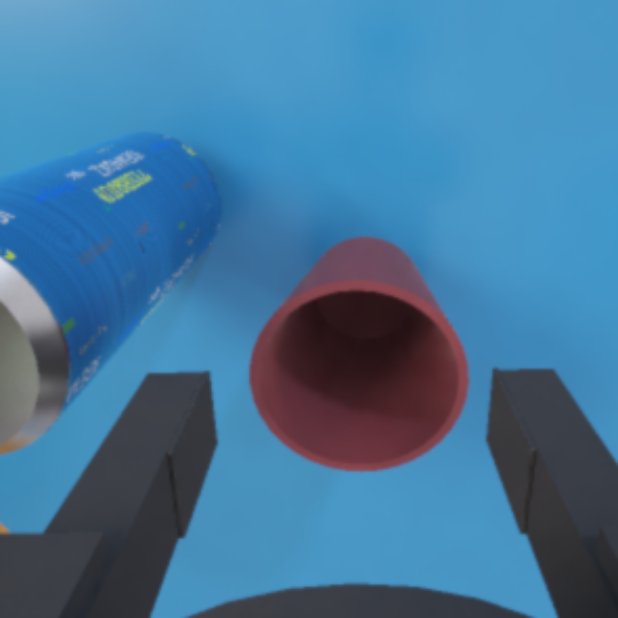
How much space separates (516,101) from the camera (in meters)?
0.22

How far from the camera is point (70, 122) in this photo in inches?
9.40

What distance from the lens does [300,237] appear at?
246mm

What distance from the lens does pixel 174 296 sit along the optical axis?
263mm

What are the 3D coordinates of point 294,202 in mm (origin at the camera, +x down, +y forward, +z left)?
(-42, 240, 5)

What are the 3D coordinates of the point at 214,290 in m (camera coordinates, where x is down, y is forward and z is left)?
(-0.008, 0.259, 0.039)

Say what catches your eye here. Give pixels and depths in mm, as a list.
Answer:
- cup (359, 363): 241 mm
- can (5, 292): 118 mm

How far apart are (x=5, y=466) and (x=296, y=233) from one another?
190 mm

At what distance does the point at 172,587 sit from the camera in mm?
332

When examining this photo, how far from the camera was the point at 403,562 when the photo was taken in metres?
0.31

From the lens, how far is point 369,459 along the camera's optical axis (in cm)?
19.5

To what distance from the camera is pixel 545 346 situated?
25.2 centimetres
